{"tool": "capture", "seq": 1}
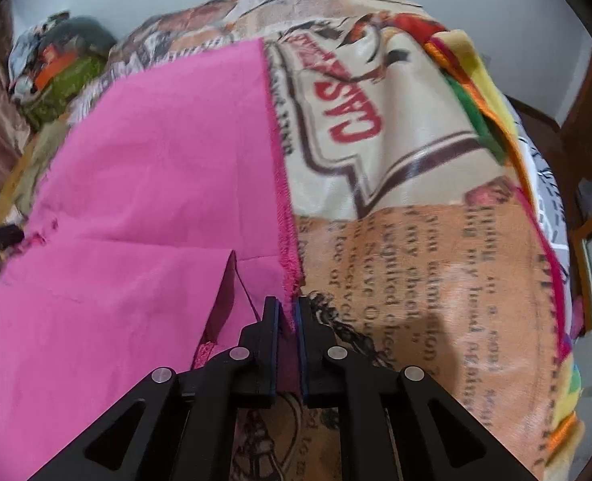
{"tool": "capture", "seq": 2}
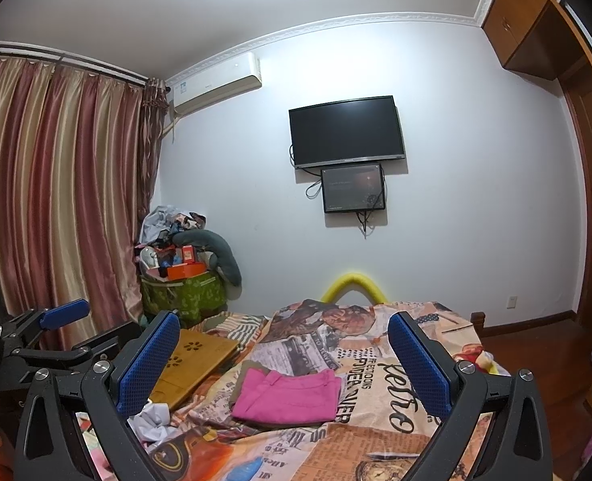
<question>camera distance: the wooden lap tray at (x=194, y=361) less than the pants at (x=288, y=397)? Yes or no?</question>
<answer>no</answer>
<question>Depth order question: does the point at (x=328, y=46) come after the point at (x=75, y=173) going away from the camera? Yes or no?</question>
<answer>yes</answer>
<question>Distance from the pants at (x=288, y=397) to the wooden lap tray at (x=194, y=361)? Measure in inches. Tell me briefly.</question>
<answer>That's roughly 17.5 inches.</answer>
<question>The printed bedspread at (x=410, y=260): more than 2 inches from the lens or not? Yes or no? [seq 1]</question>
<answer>yes</answer>
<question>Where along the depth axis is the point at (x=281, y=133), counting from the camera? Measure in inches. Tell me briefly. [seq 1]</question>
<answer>The depth is 6.1 inches.</answer>
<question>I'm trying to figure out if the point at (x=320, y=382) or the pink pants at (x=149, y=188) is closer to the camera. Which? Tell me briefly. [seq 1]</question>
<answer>The point at (x=320, y=382) sits closer.</answer>
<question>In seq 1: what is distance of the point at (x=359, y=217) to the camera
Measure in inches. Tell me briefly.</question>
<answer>I'd say 5.4 inches.</answer>
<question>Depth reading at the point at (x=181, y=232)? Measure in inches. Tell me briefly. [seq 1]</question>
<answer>4.7 inches from the camera.</answer>
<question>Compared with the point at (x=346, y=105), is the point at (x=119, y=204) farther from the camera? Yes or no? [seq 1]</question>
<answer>no</answer>
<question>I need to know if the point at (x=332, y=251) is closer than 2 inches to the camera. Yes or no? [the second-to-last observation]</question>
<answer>no</answer>
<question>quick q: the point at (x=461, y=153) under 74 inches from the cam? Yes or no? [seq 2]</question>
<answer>yes</answer>
